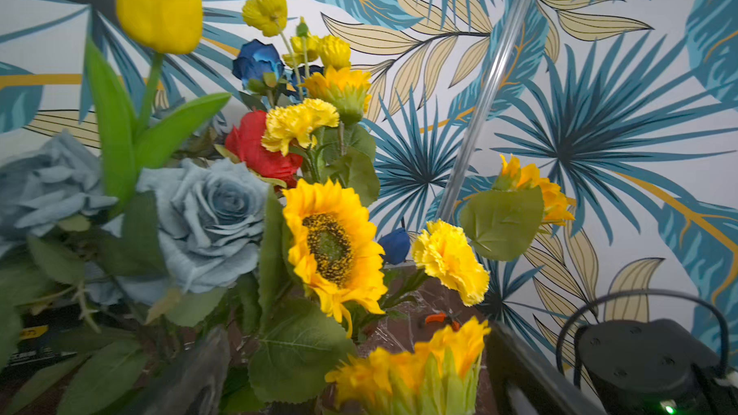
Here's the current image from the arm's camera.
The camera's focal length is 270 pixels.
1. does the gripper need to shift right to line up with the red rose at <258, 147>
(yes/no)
No
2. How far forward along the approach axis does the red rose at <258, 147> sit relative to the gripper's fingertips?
17.4 cm
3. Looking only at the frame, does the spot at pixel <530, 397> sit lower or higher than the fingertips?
Lower
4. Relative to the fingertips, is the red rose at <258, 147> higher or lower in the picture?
Higher
